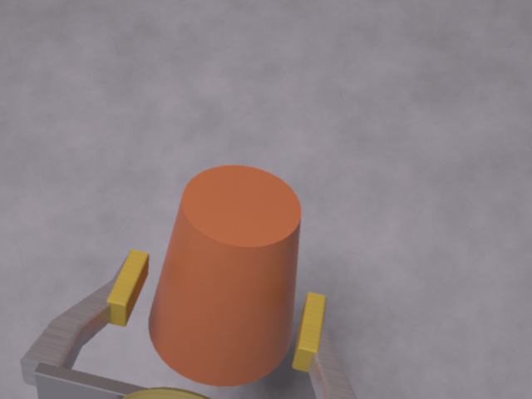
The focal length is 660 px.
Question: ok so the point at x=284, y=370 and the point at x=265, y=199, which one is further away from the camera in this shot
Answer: the point at x=284, y=370

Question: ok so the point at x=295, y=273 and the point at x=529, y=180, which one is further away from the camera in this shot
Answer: the point at x=529, y=180

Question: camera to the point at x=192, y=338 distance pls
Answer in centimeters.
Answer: approximately 32.1 centimetres

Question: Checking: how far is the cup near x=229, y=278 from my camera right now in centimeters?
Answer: approximately 29.5 centimetres

